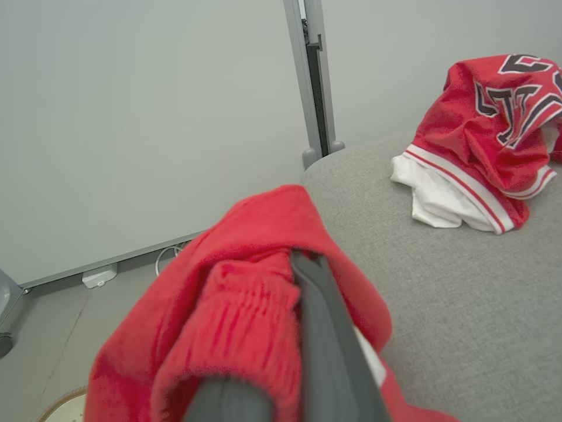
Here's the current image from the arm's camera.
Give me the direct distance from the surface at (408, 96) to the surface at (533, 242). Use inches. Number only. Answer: 23.4
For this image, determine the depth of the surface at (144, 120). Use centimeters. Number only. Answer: 65.3
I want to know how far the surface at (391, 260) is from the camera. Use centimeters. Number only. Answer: 27.4
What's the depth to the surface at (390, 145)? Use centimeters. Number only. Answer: 45.0
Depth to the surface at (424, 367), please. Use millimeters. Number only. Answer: 201
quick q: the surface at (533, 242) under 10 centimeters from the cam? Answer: no
